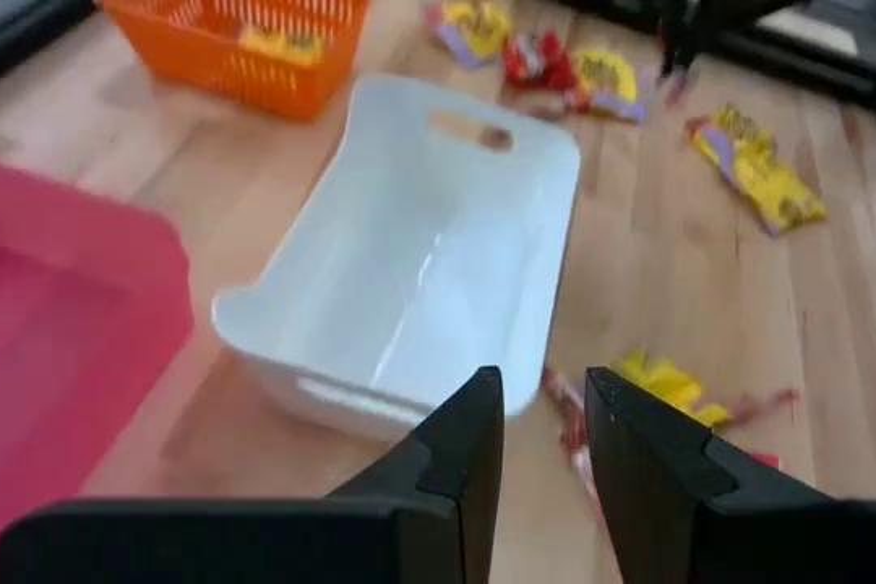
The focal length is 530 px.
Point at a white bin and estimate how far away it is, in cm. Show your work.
Pixel: (401, 294)
Opposite edges: (347, 430), (458, 94)
Span in pixels = √((458 - 347)² + (430 - 94)²) = 354 px
True span ≈ 20.2 cm
Depth = focal length × true span / span in pixels = 530 × 20.2 / 354 = 30.2 cm
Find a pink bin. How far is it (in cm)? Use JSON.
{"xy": [83, 322], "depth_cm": 27.6}
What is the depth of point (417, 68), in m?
0.455
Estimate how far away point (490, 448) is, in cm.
7.8
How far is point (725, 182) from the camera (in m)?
0.457
